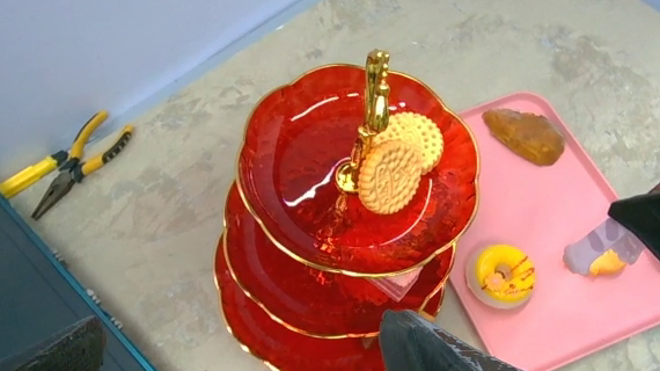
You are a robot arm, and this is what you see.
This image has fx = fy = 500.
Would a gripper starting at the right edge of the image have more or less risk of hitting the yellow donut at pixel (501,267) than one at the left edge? More
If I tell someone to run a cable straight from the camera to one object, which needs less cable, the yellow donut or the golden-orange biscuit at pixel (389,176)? The golden-orange biscuit
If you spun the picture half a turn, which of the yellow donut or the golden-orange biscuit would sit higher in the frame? The yellow donut
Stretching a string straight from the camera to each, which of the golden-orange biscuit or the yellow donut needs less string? The golden-orange biscuit
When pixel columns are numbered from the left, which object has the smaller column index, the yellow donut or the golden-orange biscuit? The golden-orange biscuit
